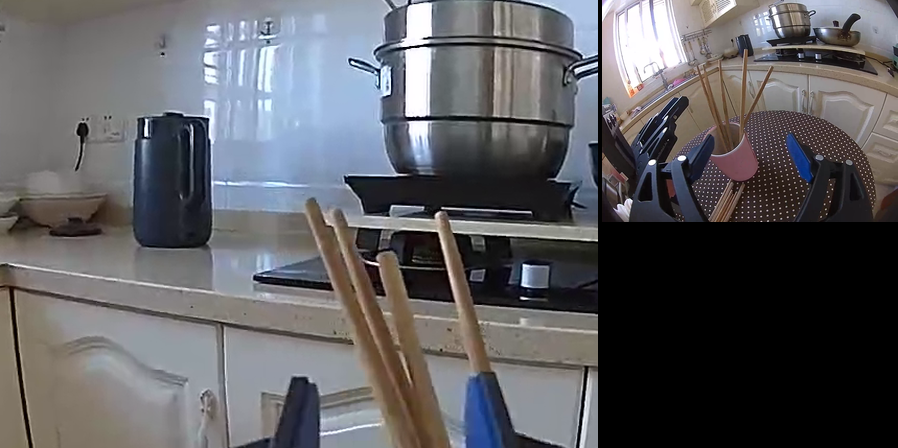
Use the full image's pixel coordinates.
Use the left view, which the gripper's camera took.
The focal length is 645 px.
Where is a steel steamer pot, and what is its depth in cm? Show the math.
Pixel: (477, 88)
Opposite edges: (379, 43), (569, 136)
Size in the image = sqrt((569 - 379)^2 + (136 - 43)^2) = 212 px
Actual size ≈ 28.8 cm
Depth = focal length * actual size / size in the image = 645 * 28.8 / 212 = 87.6 cm
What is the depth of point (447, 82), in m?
0.808
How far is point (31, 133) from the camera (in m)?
1.476
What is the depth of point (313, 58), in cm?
130.5
